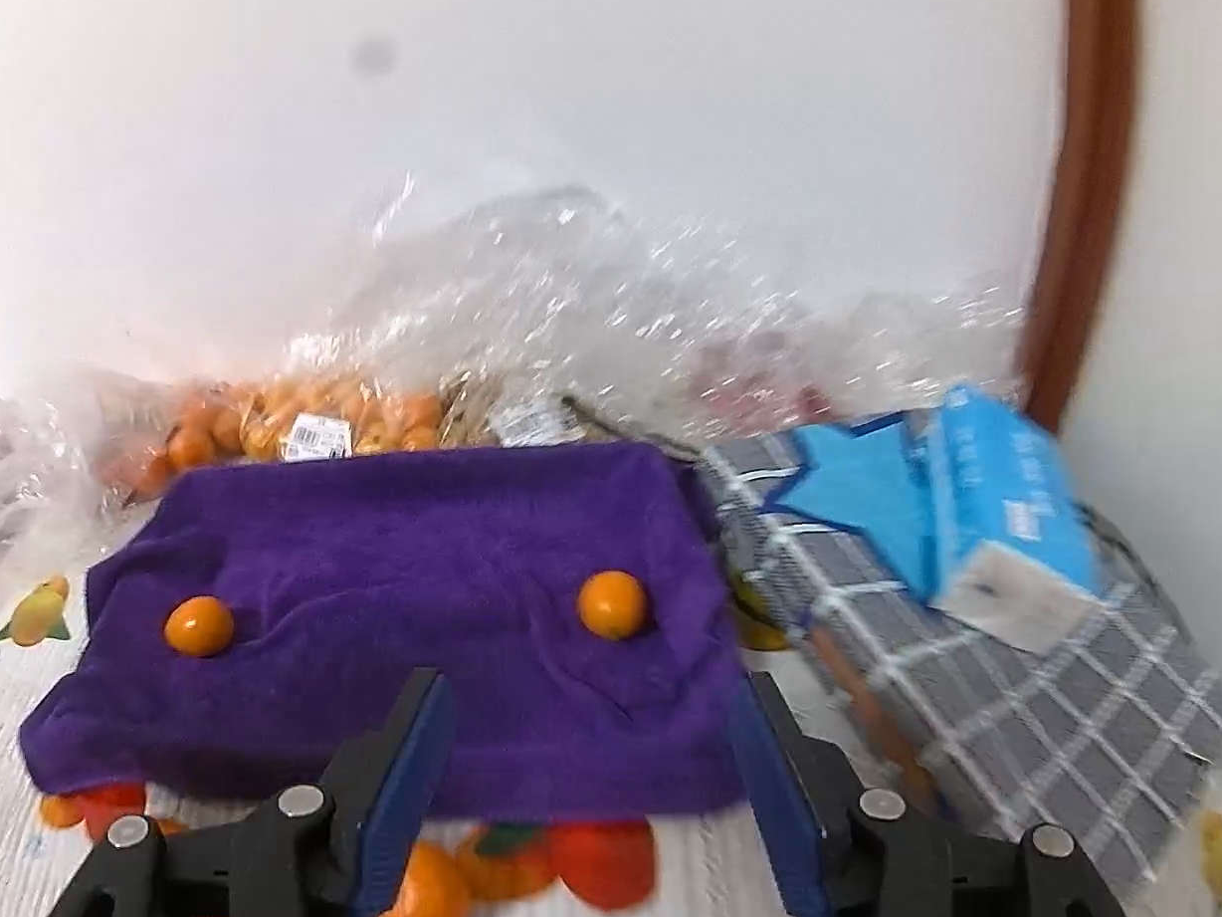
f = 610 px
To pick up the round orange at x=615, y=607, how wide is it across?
about 3.4 cm

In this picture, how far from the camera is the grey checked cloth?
about 22.4 cm

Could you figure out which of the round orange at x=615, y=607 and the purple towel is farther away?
the purple towel

